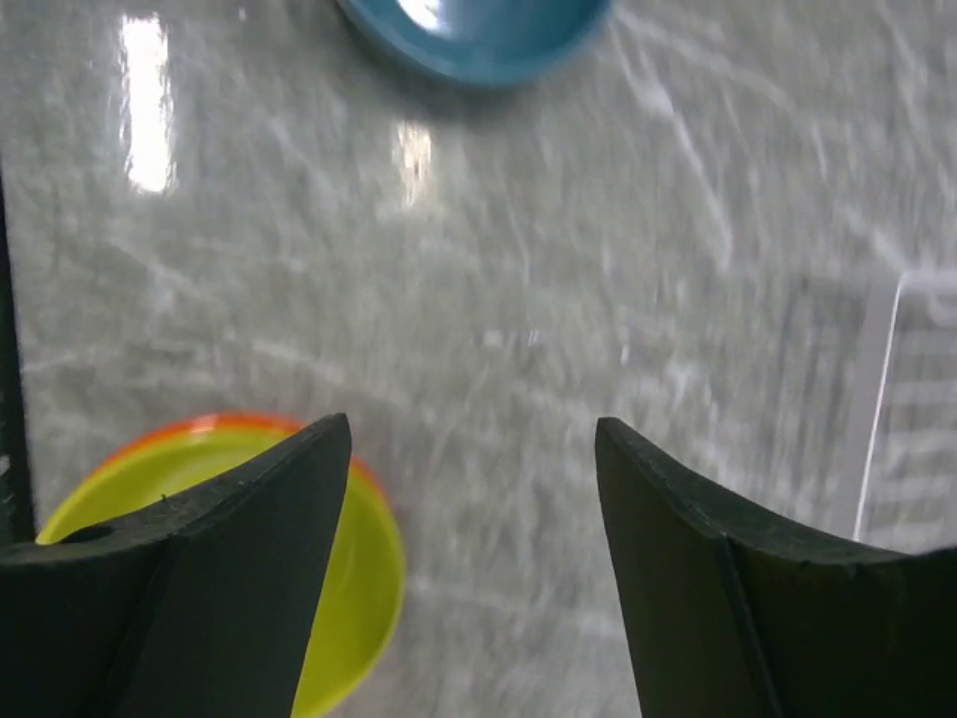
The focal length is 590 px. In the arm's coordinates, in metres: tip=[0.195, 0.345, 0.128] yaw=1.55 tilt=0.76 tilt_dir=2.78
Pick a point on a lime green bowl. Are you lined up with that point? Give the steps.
Lime green bowl: at (361, 605)
Going straight down, the gripper lands at: (399, 356)
Error right in the image ~ -0.024 m
Error up in the image ~ -0.089 m
Image right, in the arm's axes = (cos(yaw), sin(yaw)) = (cos(1.55), sin(1.55)) = (0.021, 1.000)
Image up, in the arm's axes = (-sin(yaw), cos(yaw)) = (-1.000, 0.021)
Move = error right * image right + error up * image up = -0.024 * (0.021, 1.000) + (-0.089) * (-1.000, 0.021) = (0.088, -0.026) m
Target = tip + move = (0.195, 0.345) + (0.088, -0.026) = (0.283, 0.319) m
Distance to move = sqrt(0.088**2 + (-0.026)**2) = 0.092 m
Lined up (within 0.02 m)? 0.092 >= 0.02, so no
